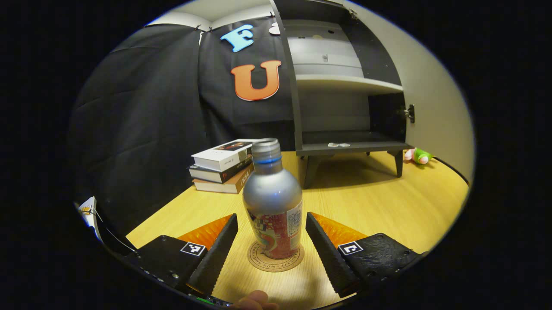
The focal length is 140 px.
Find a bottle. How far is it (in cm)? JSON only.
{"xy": [272, 202], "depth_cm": 11.2}
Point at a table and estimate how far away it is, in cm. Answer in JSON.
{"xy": [387, 202], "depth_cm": 24.0}
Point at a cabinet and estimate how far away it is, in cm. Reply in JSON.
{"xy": [345, 107], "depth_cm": 47.2}
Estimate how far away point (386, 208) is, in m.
0.23
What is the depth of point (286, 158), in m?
0.61
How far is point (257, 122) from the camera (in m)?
0.74
